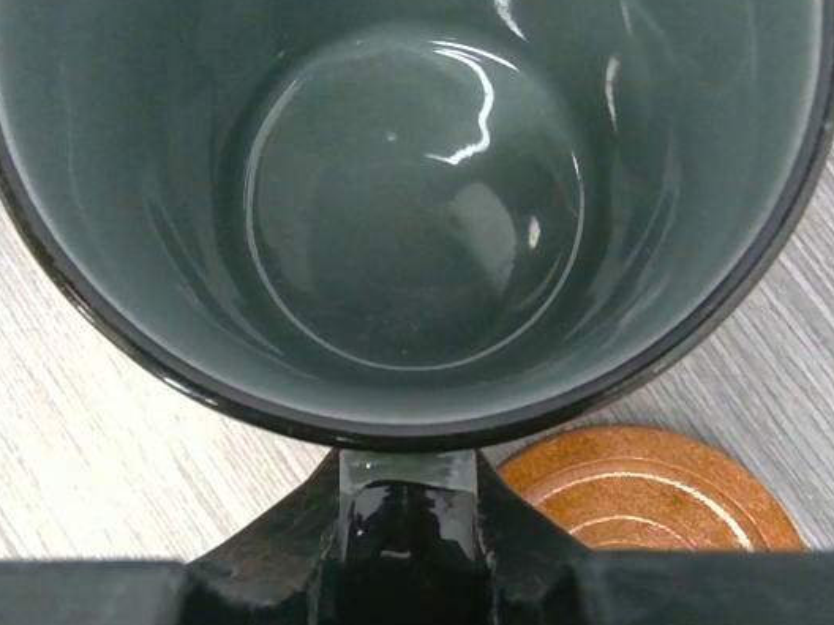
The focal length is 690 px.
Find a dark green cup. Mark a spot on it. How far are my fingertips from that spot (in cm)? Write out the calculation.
Where the fingertips would meet: pixel (410, 449), depth ≈ 14.9 cm
Dark green cup: pixel (406, 201), depth ≈ 14.8 cm
Ahead = object depth - fingertip depth = 14.8 - 14.9 = -0.1 cm
Right of the fingertips ≈ -0.1 cm
Down from the fingertips ≈ -5.4 cm
Total distance = √(ahead² + right² + down²) = √((-0.1)² + (-0.1)² + (-5.4)²) = 5.4 cm
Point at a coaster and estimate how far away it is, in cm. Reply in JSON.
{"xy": [643, 491], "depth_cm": 19.9}
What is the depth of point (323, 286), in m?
0.15
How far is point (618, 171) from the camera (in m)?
0.12
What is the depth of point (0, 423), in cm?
23.1
